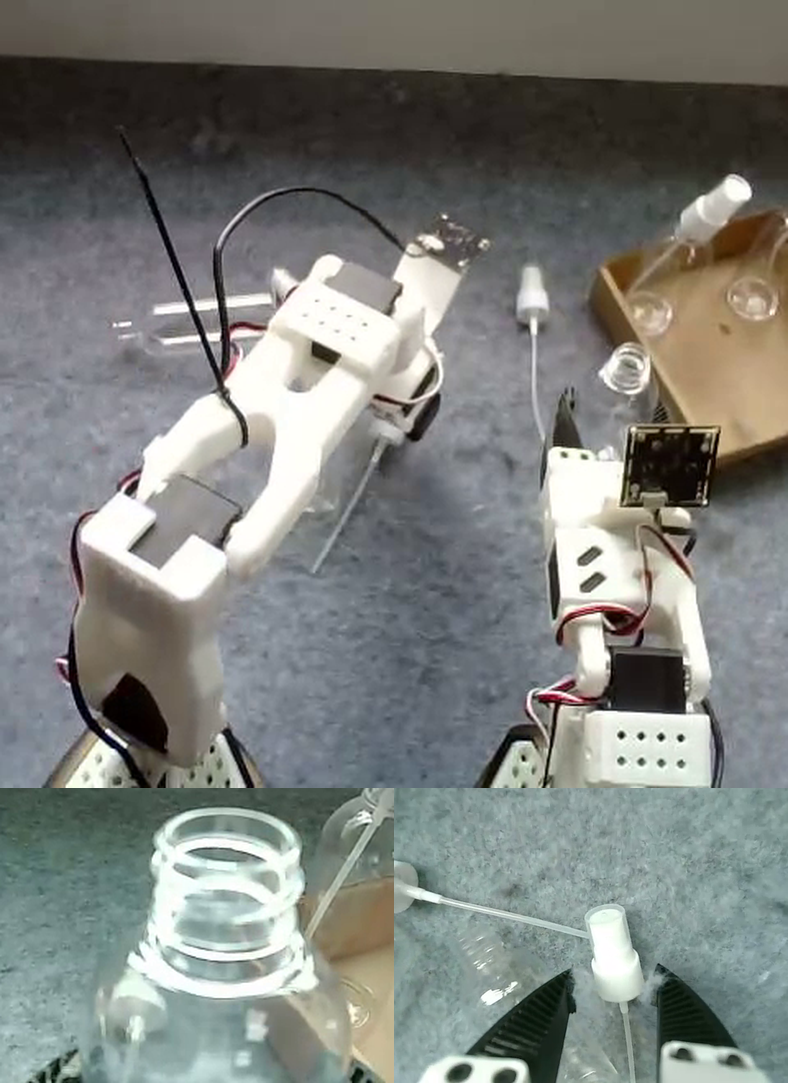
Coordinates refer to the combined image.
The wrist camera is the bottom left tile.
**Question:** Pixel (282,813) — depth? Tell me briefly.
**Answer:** Pixel (282,813) lies at roughly 40.6 cm from the camera.

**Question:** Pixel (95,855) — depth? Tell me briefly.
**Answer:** Pixel (95,855) lies at roughly 36.0 cm from the camera.

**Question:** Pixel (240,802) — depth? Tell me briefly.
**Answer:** Pixel (240,802) lies at roughly 41.3 cm from the camera.

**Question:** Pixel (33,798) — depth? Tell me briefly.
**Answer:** Pixel (33,798) lies at roughly 40.3 cm from the camera.

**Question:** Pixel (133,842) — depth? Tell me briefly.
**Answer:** Pixel (133,842) lies at roughly 37.1 cm from the camera.

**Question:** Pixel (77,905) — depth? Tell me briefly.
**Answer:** Pixel (77,905) lies at roughly 32.4 cm from the camera.

